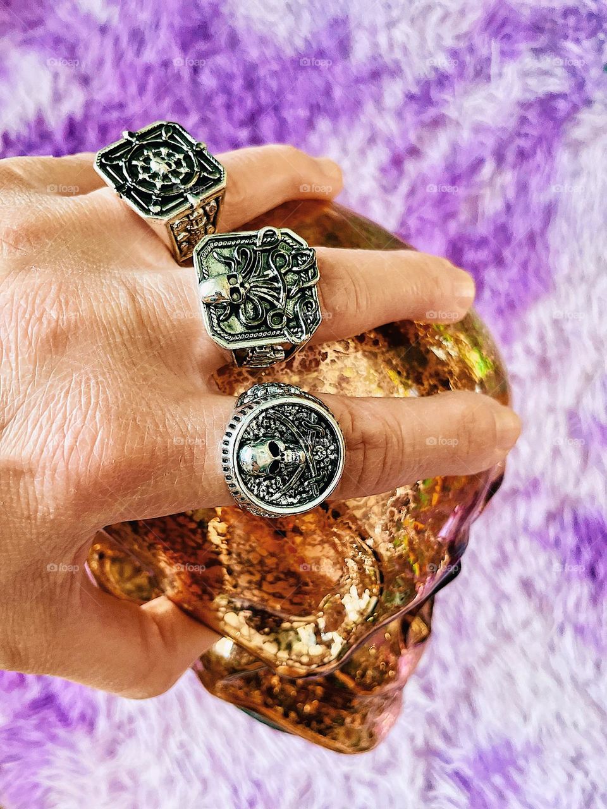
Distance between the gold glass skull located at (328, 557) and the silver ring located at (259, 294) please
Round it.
0.06 m

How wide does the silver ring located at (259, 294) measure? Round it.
0.02 m

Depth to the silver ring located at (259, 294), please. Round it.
0.23 m

